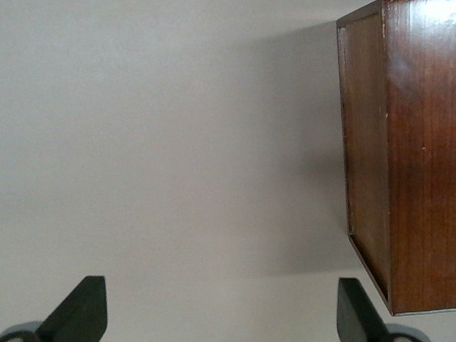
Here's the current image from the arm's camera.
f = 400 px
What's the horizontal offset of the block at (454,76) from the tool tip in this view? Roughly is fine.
Right 8 in.
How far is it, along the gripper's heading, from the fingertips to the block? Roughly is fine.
9 in.
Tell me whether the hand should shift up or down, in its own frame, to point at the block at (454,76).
Up.
